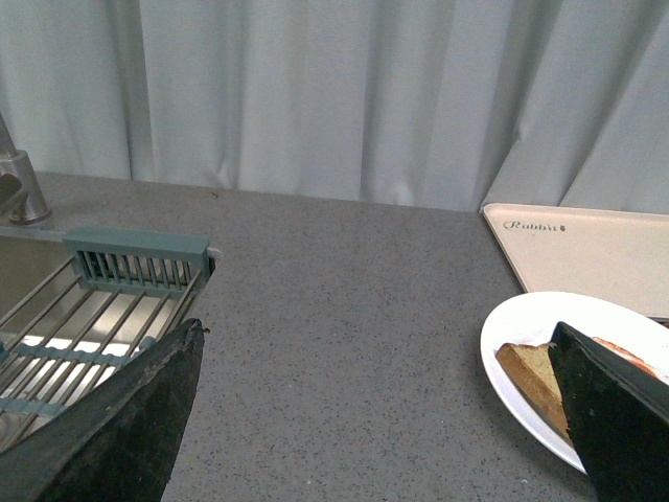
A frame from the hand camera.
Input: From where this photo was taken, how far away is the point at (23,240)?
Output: About 59.0 centimeters from the camera.
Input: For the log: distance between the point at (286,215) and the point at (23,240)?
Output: I get 37.7 centimeters.
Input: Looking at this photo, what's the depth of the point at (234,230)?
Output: It's roughly 60.9 centimeters from the lens.
